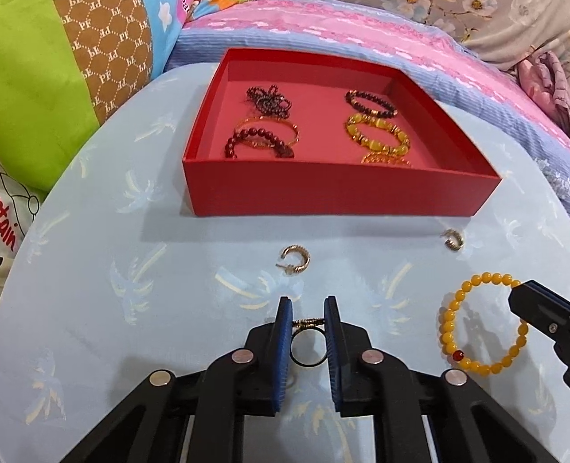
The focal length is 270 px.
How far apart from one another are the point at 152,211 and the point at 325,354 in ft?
0.49

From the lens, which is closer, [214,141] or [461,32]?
[214,141]

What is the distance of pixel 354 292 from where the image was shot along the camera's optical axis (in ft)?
0.53

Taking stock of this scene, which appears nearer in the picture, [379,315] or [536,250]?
[379,315]

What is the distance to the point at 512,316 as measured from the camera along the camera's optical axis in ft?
0.50

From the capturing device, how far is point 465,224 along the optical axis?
20.4 cm

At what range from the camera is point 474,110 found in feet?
1.32

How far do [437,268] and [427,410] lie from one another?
0.14 metres

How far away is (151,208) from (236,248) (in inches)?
2.89

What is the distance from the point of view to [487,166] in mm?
184

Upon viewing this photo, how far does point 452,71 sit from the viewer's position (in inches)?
18.17

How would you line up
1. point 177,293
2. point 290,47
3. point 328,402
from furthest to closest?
point 290,47
point 177,293
point 328,402

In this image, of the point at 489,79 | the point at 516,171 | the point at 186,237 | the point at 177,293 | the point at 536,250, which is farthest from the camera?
the point at 489,79

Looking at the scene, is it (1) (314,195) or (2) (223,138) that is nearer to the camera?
(1) (314,195)

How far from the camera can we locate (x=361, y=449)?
0.10 meters

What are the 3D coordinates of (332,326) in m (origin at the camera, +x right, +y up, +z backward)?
(0.017, -0.035, -0.095)

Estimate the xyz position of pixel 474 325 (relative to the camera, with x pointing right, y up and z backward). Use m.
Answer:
(0.131, -0.067, -0.148)

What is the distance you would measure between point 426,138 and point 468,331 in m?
0.22

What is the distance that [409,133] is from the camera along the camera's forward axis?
0.928 ft

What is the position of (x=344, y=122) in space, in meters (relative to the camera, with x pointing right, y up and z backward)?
(0.064, 0.120, -0.278)

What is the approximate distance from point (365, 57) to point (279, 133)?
0.939 ft

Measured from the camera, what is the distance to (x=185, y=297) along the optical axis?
14.8 cm

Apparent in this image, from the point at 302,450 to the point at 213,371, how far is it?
0.08 m
